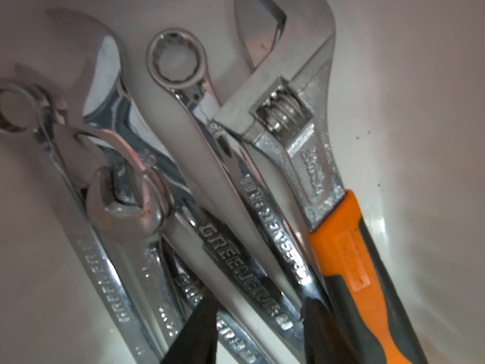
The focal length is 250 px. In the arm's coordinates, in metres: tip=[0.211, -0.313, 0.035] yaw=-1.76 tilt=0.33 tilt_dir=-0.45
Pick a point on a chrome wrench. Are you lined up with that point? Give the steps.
Chrome wrench: pixel (240, 261)
Spot straight below the gripper: (255, 288)
Error right in the image ≈ -0.006 m
Error up in the image ≈ 0.012 m
Image right, in the arm's axes = (cos(yaw), sin(yaw)) = (cos(-1.76), sin(-1.76)) = (-0.188, -0.982)
Image up, in the arm's axes = (-sin(yaw), cos(yaw)) = (0.982, -0.188)
Move = error right * image right + error up * image up = -0.006 * (-0.188, -0.982) + 0.012 * (0.982, -0.188) = (0.013, 0.004) m
Target = tip + move = (0.211, -0.313) + (0.013, 0.004) = (0.224, -0.309) m
Length of the move = sqrt(0.013^2 + 0.004^2) = 0.014 m
Lined up (within 0.02 m)? 0.014 < 0.02, so yes
